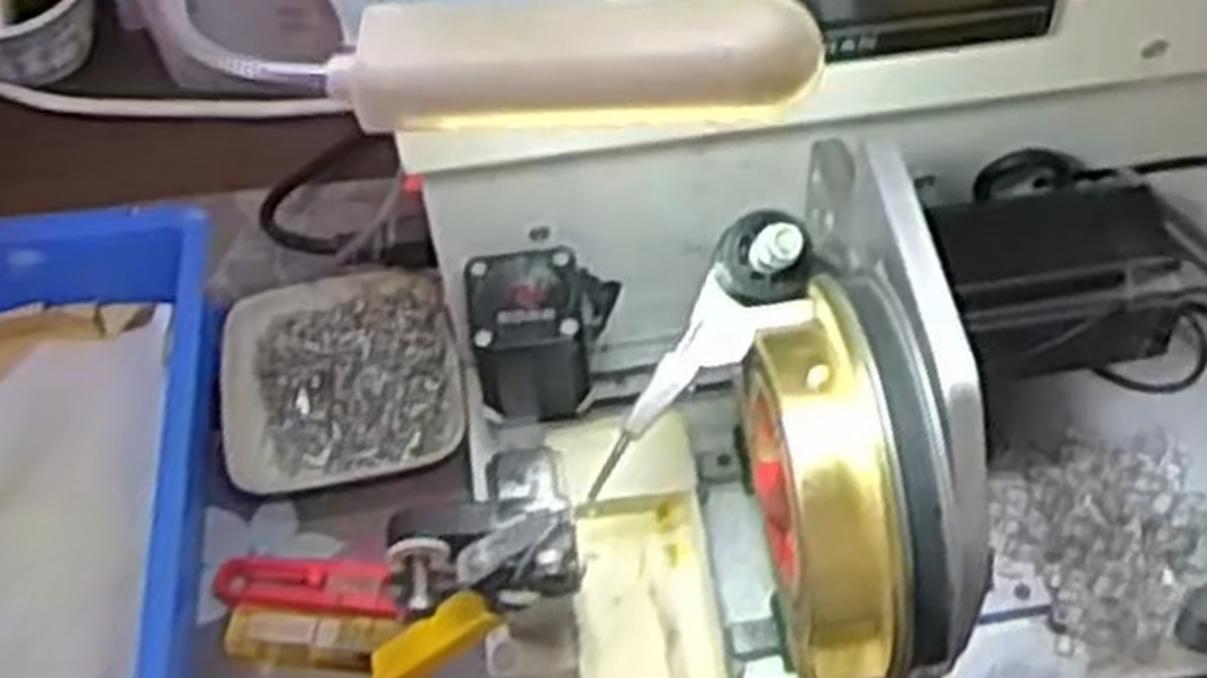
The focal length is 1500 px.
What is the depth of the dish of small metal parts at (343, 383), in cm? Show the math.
Opposite edges: (219, 382), (462, 382)
Real size: about 10.3 cm
Apparent size = 462 - 219 = 243 px
Distance = focal length * real size / apparent size = 1500 * 10.3 / 243 = 63.6 cm
